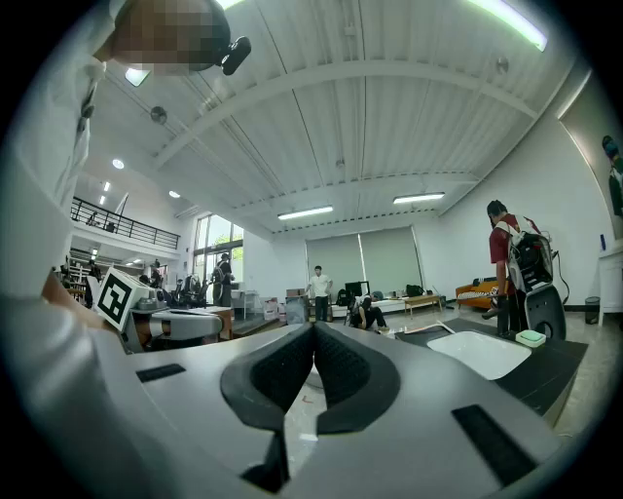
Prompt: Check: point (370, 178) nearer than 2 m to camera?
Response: No

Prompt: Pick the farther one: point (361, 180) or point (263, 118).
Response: point (361, 180)

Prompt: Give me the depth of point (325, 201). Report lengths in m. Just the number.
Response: 3.33

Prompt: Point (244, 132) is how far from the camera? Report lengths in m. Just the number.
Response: 1.44

